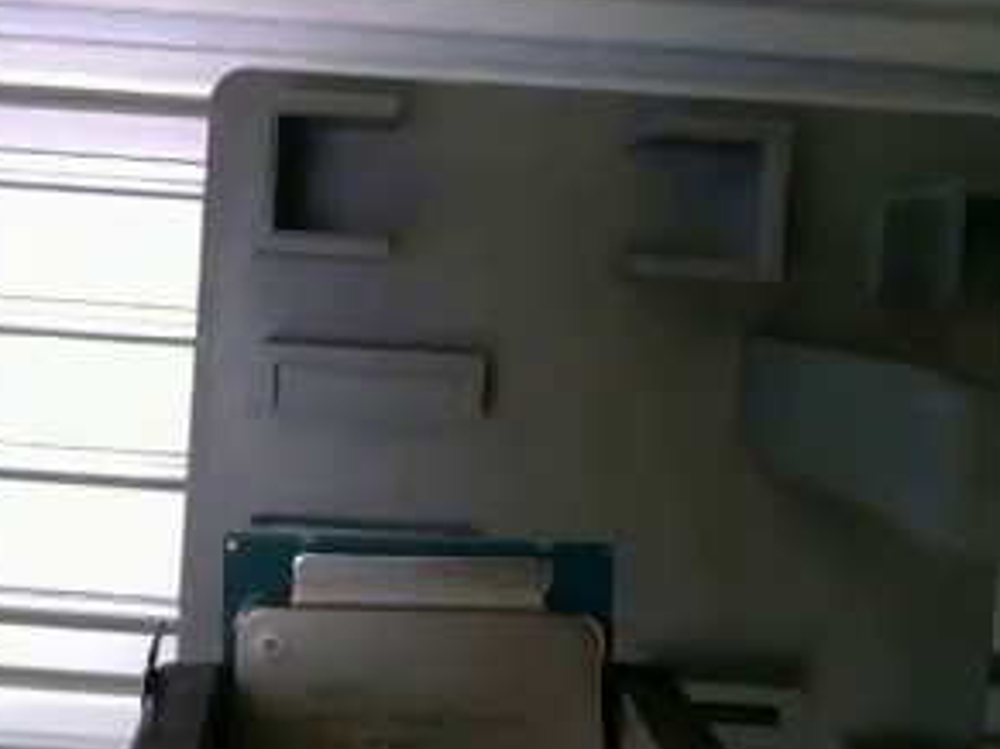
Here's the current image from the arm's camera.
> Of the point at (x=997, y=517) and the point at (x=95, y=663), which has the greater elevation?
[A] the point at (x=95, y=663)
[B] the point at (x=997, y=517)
[B]
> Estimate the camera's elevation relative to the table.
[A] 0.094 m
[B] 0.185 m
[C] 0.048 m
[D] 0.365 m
[D]
